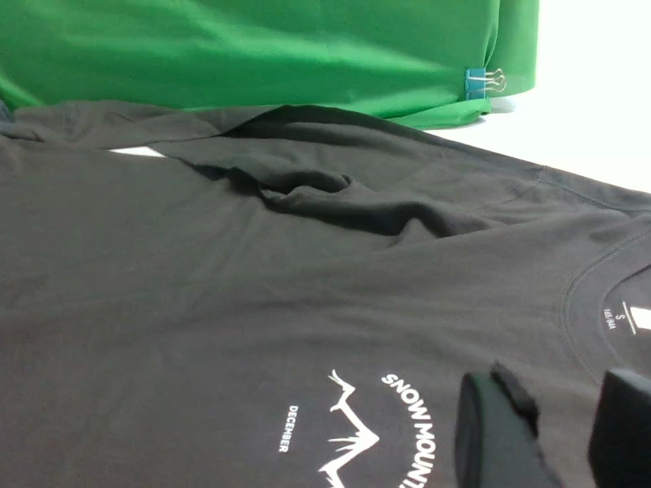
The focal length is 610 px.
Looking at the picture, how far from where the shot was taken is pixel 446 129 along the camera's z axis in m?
0.654

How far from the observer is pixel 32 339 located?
0.391 meters

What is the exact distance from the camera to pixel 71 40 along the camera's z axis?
670 millimetres

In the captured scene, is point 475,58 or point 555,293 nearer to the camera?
point 555,293

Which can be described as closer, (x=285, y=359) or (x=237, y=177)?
(x=285, y=359)

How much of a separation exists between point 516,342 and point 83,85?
55.5 centimetres

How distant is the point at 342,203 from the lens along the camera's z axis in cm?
49.8

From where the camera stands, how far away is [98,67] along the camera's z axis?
68.2 cm

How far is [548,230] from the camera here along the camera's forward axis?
463 mm

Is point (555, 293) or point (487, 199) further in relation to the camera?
point (487, 199)

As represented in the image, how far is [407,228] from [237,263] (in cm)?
13.4

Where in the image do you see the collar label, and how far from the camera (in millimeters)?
(647, 320), 388 millimeters

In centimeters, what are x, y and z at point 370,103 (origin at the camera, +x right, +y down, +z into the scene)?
(4.9, -15.3, 67.0)

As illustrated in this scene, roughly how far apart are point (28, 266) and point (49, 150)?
0.673ft

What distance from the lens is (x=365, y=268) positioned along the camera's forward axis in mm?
440

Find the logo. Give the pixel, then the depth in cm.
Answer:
[364,428], 32.3 cm

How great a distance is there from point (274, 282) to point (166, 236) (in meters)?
0.111

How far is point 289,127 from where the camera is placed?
0.636 m

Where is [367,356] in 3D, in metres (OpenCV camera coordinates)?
(0.025, 0.068, 0.368)
